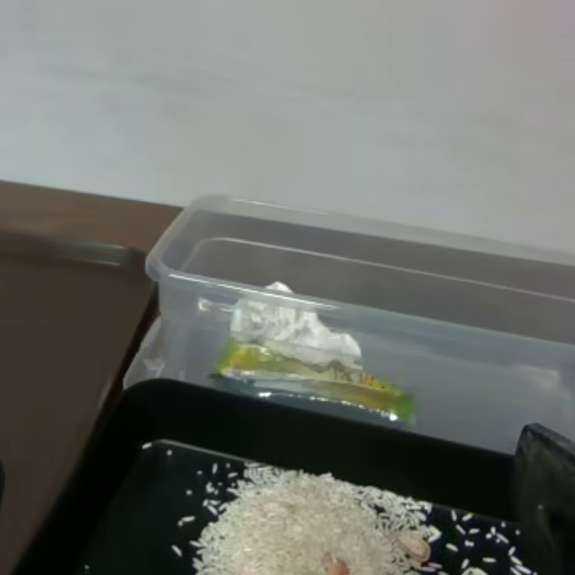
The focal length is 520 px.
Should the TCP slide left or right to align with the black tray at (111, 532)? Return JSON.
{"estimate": "left"}

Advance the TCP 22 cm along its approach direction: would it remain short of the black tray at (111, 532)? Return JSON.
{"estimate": false}

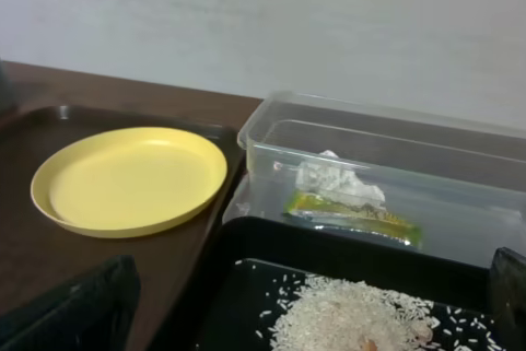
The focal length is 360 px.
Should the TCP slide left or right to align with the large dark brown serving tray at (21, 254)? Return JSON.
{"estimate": "left"}

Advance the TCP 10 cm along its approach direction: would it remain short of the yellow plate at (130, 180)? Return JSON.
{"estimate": true}

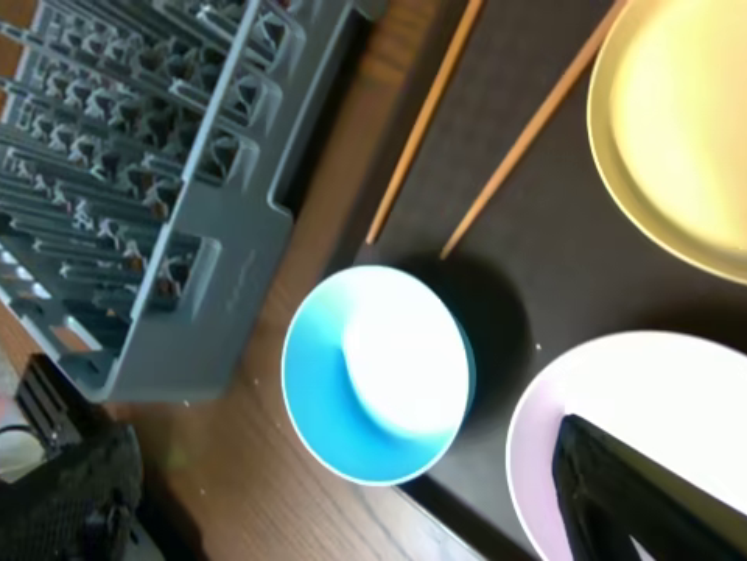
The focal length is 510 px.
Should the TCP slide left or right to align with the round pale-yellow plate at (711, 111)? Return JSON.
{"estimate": "right"}

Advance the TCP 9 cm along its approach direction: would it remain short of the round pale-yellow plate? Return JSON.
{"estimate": true}

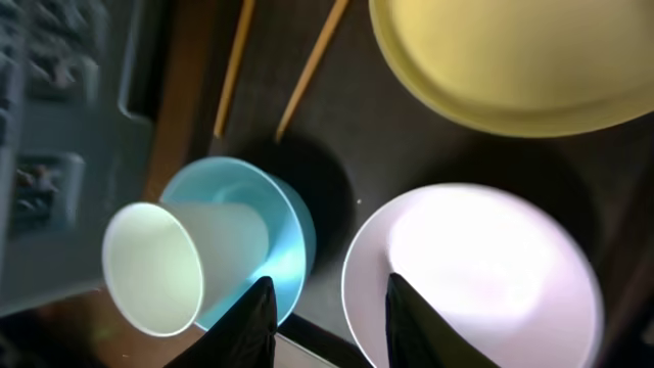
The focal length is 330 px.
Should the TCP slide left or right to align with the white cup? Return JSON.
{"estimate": "left"}

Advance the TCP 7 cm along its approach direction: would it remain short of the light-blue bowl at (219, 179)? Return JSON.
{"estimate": true}

